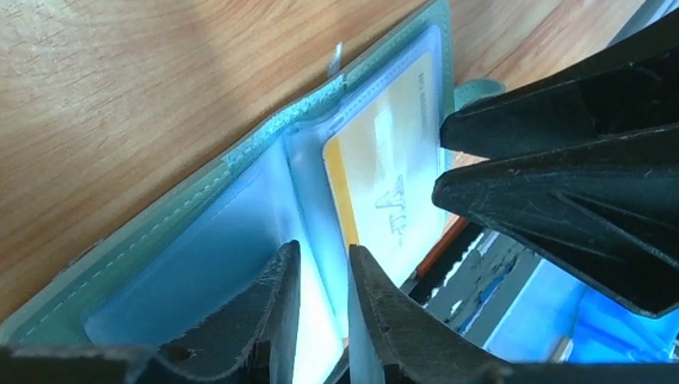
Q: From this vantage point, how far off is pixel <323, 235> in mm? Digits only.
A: 155
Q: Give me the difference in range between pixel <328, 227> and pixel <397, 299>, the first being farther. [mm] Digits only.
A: 52
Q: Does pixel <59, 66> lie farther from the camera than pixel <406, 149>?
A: No.
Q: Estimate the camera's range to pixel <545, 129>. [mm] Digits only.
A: 177
